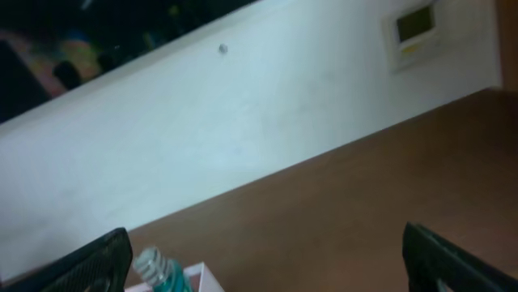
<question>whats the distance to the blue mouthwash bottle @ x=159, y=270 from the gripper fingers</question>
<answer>I estimate 0.253 m.</answer>
